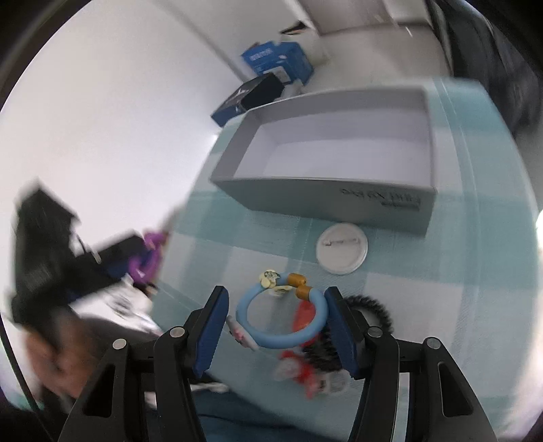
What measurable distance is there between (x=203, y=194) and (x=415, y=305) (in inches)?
11.79

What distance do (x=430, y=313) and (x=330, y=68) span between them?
4.984ft

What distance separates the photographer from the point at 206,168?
0.330 m

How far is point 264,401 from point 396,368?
0.473 ft

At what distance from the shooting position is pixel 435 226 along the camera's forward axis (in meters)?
0.121

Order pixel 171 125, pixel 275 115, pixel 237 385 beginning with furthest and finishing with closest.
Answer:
pixel 171 125
pixel 275 115
pixel 237 385

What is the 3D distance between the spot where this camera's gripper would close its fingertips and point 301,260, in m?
0.052

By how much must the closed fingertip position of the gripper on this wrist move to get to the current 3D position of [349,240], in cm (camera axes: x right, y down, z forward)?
(5.5, -3.3, 2.7)

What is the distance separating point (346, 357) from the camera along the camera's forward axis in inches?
2.63

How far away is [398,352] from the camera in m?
0.055

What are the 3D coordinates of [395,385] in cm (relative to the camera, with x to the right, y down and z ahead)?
(3.4, 4.3, 4.1)

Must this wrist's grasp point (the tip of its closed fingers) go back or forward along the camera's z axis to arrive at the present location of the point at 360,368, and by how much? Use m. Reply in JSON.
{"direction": "back", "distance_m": 0.074}

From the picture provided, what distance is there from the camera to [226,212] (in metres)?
0.252

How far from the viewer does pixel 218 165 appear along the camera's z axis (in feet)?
0.651

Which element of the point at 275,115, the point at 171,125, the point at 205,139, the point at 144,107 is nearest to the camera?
the point at 275,115

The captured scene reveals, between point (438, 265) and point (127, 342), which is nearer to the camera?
point (127, 342)

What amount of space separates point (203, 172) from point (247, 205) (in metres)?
0.168

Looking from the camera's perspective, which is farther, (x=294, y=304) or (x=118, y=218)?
(x=118, y=218)

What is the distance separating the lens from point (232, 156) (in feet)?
0.692

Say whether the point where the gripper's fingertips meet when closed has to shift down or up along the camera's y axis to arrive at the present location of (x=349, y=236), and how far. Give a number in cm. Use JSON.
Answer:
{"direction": "up", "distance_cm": 3.6}

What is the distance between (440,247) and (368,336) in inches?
3.90

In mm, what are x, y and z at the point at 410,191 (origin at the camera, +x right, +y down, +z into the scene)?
(67, -22, 89)

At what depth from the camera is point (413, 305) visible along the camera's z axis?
11.3cm

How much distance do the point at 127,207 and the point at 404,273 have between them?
1019mm

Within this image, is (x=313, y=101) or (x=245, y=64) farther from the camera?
(x=245, y=64)

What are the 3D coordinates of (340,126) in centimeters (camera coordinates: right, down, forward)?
(6.0, -10.3, 17.4)

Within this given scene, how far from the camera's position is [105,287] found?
0.169 meters
